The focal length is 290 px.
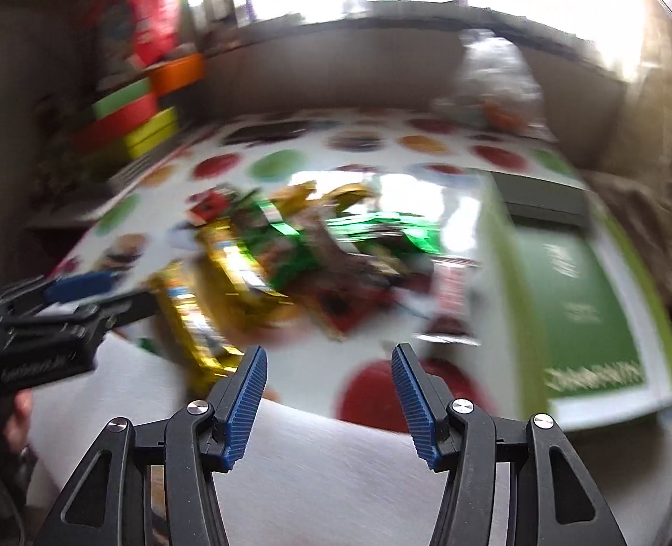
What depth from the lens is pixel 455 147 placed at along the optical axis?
381 mm

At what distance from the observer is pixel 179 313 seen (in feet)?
0.554

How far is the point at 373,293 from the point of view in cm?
18.7

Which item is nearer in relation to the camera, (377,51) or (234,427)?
(234,427)

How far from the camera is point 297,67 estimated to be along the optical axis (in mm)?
556

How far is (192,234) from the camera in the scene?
0.278 metres

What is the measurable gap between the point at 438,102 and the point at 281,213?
418mm

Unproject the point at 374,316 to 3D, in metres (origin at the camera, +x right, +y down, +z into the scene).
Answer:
(0.025, 0.029, 0.189)

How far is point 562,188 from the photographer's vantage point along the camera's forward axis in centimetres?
23.1

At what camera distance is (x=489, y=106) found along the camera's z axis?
1.341 ft

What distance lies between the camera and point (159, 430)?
64 millimetres

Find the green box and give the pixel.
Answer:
(580, 295)

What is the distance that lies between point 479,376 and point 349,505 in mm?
104

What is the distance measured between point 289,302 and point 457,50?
2.078 ft

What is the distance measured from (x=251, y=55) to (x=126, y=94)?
0.326 metres

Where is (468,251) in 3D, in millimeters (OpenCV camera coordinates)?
(112, -18, 223)

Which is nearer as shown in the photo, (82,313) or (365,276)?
(82,313)

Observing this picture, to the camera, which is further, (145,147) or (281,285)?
(145,147)
